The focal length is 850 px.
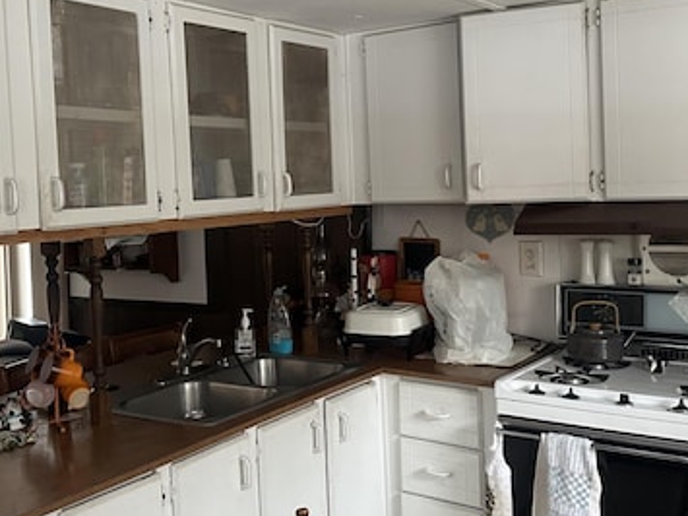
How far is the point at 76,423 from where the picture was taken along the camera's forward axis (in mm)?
2542

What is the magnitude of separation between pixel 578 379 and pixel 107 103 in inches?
69.8

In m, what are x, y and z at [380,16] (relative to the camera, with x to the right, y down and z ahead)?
(0.14, -0.92, 3.18)

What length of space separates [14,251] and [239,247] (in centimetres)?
280

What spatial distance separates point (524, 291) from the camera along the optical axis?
3522 mm

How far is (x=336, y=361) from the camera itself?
10.6 ft

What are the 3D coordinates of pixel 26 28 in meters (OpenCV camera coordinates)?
(-0.86, -0.62, 2.22)

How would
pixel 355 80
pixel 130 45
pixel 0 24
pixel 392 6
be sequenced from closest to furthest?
pixel 0 24 < pixel 130 45 < pixel 392 6 < pixel 355 80

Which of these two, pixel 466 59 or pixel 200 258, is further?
pixel 200 258

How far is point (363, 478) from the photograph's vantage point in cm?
307

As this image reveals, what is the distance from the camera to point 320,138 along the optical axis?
3.41 m

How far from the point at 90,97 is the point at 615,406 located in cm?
182

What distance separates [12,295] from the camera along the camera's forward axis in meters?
6.05

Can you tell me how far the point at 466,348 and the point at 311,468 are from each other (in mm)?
769

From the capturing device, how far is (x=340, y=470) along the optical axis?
116 inches

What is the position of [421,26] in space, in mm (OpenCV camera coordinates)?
(309, -925, 3351)

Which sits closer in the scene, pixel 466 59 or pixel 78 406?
pixel 78 406

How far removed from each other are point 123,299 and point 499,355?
2235mm

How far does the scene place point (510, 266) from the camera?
3534mm

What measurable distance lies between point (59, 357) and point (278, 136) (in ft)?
3.71

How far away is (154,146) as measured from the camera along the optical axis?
8.58ft

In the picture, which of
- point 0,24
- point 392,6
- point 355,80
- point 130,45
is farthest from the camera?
point 355,80

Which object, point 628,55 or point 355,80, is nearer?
point 628,55
